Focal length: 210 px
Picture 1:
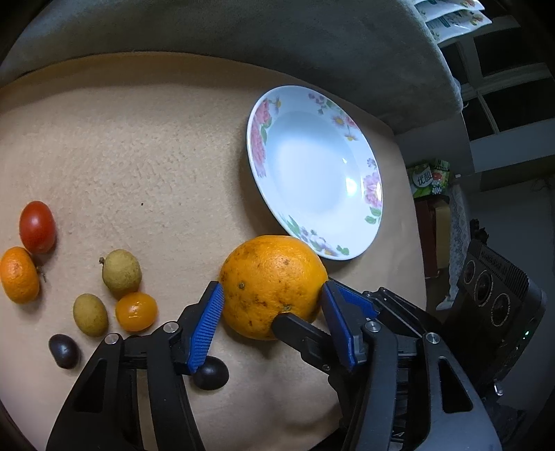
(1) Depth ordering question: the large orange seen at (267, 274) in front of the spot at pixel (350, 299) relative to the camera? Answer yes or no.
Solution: yes
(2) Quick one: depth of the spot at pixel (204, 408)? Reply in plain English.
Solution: Roughly 11.9 cm from the viewpoint.
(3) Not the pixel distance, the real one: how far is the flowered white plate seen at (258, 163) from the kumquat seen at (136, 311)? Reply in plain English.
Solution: 12.7 cm or so.
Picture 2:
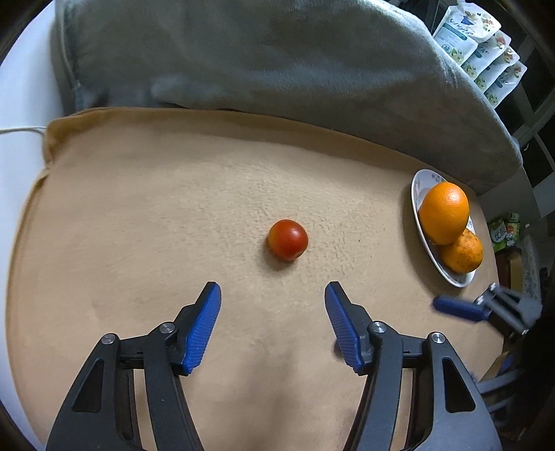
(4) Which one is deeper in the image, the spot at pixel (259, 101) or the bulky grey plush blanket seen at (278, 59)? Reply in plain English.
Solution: My answer is the spot at pixel (259, 101).
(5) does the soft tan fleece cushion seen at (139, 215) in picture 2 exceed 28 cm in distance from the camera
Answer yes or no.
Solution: no
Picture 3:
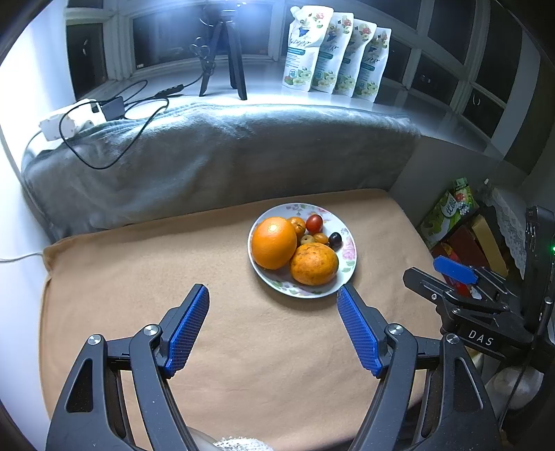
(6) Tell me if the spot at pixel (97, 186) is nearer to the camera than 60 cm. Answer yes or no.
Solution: yes
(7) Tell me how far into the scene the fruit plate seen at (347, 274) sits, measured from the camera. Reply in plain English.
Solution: I'd estimate 31.2 cm.
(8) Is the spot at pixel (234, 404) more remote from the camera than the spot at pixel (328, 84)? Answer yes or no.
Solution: no
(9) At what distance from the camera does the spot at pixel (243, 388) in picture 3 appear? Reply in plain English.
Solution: Close to 22.3 cm.
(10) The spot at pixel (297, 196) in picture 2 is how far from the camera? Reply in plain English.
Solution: About 20.7 cm.
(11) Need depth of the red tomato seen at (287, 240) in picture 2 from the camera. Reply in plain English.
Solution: Somewhere near 16.2 cm.
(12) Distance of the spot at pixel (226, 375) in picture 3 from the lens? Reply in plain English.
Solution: About 23.3 cm.
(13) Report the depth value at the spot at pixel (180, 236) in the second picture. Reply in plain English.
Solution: That's 16.6 cm.
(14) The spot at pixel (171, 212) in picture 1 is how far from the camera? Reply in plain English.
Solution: Roughly 13.5 cm from the viewpoint.
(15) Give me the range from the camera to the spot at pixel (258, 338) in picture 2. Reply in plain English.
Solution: 15.1 cm from the camera.
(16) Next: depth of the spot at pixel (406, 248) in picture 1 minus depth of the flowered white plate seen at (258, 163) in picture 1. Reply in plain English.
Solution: The spot at pixel (406, 248) in picture 1 is farther by 16.9 cm.
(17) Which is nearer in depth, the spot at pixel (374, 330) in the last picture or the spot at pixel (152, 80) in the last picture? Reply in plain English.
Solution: The closer one is the spot at pixel (374, 330) in the last picture.
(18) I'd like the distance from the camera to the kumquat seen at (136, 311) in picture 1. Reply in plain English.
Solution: Roughly 9.9 cm.
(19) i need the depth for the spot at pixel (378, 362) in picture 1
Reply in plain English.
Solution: Around 5.6 cm.
